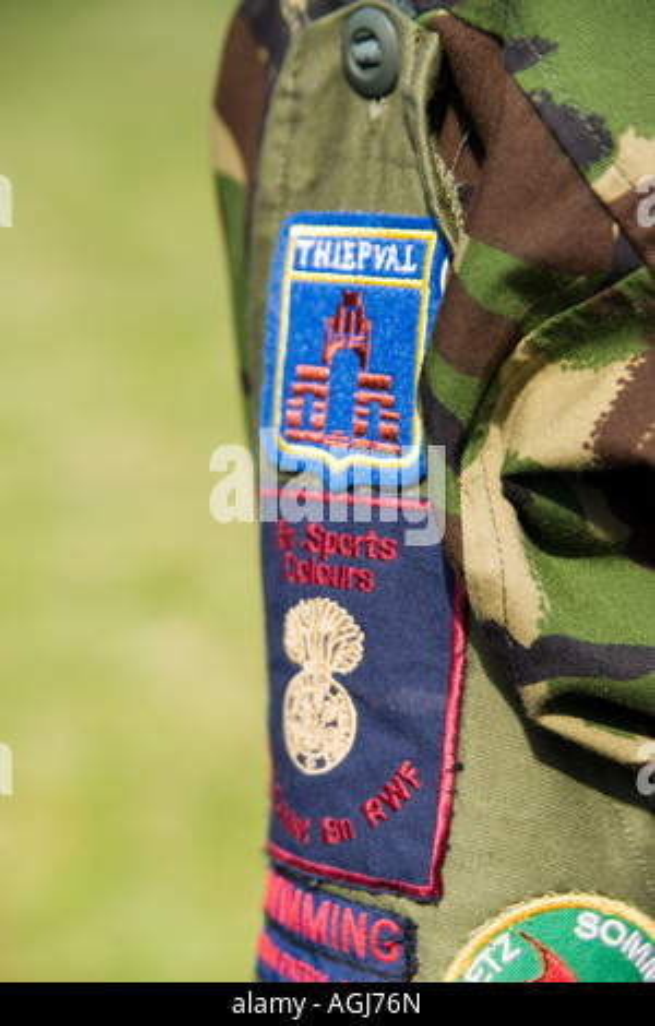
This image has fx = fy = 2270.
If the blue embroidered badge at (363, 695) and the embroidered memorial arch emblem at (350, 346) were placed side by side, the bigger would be the blue embroidered badge.
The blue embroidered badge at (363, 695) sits 48.1 centimeters from the camera.
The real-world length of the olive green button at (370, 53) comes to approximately 1.9 centimeters.
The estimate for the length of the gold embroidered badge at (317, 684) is 3.8 centimeters.
